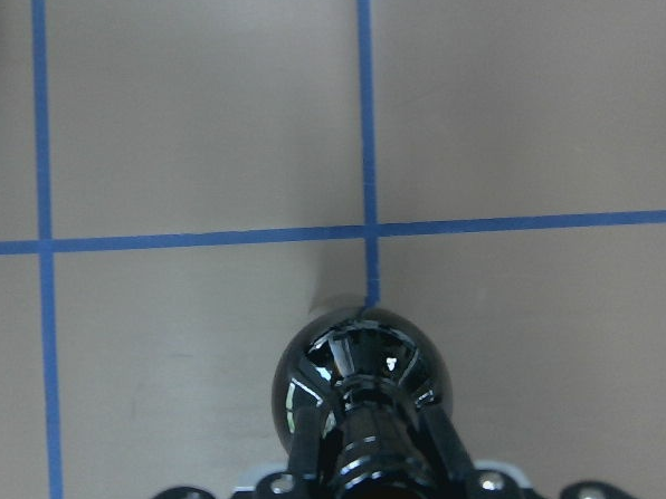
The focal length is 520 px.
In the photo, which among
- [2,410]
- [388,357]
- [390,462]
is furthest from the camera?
[2,410]

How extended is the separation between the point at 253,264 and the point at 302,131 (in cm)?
10.6

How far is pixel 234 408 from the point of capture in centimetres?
38.6

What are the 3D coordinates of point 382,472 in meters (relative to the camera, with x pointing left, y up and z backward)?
(-0.012, -0.053, -0.122)

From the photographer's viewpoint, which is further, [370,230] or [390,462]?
[370,230]

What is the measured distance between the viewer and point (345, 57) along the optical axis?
0.388m

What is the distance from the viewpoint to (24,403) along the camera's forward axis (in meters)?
0.380

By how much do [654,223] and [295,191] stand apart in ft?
0.908

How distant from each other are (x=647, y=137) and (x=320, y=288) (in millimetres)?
277

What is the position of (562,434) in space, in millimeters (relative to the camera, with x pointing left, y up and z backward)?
(-176, -142, -395)

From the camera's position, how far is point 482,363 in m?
0.393

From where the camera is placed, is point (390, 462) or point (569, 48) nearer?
point (390, 462)

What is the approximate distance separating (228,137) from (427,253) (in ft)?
0.566

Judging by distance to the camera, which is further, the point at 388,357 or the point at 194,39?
the point at 194,39

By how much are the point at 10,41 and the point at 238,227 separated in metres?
0.216

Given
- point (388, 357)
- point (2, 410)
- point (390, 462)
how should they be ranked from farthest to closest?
point (2, 410) > point (388, 357) > point (390, 462)

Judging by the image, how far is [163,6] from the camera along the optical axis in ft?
1.255

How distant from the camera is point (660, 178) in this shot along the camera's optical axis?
398mm

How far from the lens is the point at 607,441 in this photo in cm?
39.7

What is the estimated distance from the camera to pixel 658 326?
0.398 meters

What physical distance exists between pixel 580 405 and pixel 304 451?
0.337 m

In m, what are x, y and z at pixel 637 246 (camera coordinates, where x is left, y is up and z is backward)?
(-0.234, 0.003, -0.397)

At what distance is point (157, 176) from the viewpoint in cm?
38.3
